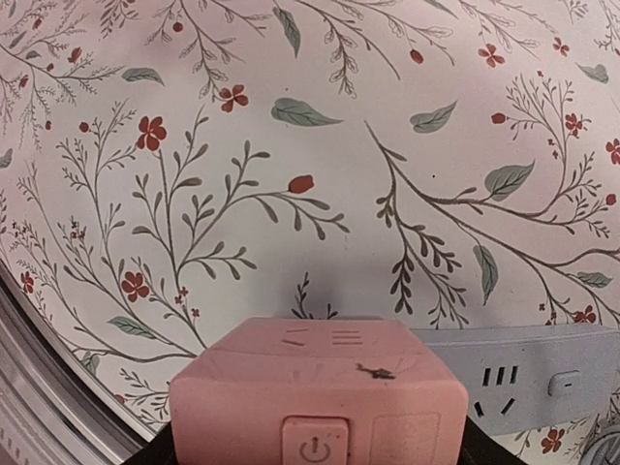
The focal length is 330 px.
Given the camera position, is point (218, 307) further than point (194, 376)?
Yes

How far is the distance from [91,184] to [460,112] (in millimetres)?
191

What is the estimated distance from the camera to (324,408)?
0.053 metres

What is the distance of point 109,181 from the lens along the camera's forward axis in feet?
0.491

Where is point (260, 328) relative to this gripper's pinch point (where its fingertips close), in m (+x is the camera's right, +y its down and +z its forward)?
(-0.017, -0.023, 0.003)

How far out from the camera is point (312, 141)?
142mm

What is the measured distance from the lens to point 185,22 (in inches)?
5.88

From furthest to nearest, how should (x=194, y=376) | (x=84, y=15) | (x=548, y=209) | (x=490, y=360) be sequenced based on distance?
(x=84, y=15) > (x=548, y=209) > (x=490, y=360) > (x=194, y=376)

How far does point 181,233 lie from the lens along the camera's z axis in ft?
0.477

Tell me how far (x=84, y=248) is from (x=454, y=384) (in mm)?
179

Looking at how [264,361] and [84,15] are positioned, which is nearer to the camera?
[264,361]

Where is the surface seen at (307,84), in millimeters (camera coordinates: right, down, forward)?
(-2, -67, 143)

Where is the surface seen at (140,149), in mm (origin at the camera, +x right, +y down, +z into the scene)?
(-86, -41, 149)

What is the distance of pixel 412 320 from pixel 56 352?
20.4cm

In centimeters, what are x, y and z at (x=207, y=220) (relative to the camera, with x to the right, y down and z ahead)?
(-4.7, -0.5, 14.4)

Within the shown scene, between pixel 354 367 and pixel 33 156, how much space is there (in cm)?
22.2

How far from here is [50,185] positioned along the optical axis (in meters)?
0.154

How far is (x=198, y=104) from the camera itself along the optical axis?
147 mm

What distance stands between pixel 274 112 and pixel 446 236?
0.309 ft

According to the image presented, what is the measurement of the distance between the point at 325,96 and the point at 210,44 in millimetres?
69

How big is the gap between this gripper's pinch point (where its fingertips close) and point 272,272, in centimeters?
6.2

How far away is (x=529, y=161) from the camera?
0.133 m

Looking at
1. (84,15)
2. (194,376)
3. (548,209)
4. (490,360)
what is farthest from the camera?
(84,15)

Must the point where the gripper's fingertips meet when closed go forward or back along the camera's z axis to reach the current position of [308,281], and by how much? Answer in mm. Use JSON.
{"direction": "forward", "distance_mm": 47}

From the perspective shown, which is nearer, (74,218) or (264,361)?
(264,361)

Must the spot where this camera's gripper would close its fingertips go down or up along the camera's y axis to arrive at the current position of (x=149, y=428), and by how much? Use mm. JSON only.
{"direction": "down", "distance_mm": 56}

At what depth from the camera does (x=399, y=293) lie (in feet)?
0.449
